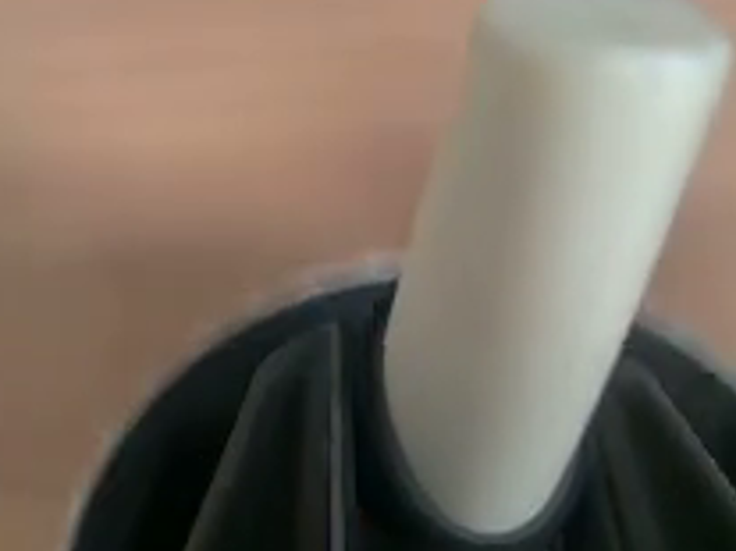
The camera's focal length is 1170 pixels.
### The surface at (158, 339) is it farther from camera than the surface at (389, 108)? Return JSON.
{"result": false}

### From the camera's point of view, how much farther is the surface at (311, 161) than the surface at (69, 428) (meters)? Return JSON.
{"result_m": 0.09}

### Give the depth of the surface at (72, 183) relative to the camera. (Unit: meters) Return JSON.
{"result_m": 0.50}

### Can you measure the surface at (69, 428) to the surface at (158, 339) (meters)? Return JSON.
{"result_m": 0.05}

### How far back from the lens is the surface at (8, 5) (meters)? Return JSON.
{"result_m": 0.55}

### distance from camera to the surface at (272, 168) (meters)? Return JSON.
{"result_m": 0.51}

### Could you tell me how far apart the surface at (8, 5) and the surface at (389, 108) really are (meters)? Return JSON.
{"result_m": 0.18}

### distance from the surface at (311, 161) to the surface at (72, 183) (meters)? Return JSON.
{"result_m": 0.10}

